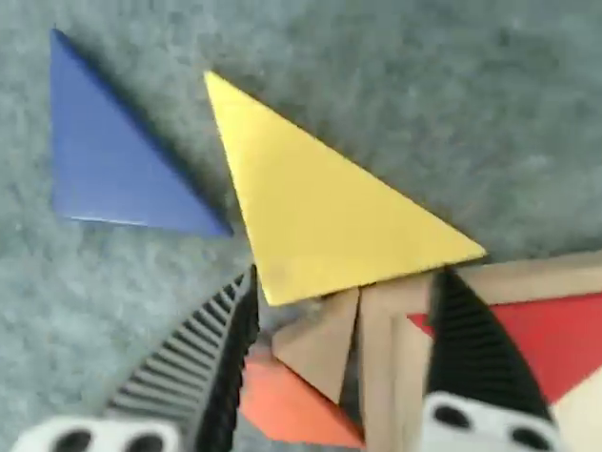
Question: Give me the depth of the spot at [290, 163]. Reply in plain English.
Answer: Seen from the camera, the spot at [290, 163] lies at a depth of 12.1 cm.

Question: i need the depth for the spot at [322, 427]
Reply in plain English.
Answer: From where the picture was taken, the spot at [322, 427] is about 14.8 cm away.

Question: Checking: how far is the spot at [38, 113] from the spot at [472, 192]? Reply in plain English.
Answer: A straight line from the spot at [38, 113] to the spot at [472, 192] would be 12.8 cm long.

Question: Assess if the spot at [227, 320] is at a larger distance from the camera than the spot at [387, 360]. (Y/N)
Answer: N

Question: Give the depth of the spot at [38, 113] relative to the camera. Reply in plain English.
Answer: From the viewpoint of this photo, the spot at [38, 113] is 11.8 cm away.

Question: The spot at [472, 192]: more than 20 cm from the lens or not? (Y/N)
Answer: N

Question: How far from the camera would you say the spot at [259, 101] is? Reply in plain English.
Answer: The distance between the lens and the spot at [259, 101] is 12.1 cm.

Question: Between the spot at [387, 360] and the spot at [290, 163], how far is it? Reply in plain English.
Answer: Measured in 3D, the distance from the spot at [290, 163] to the spot at [387, 360] is 7.1 cm.

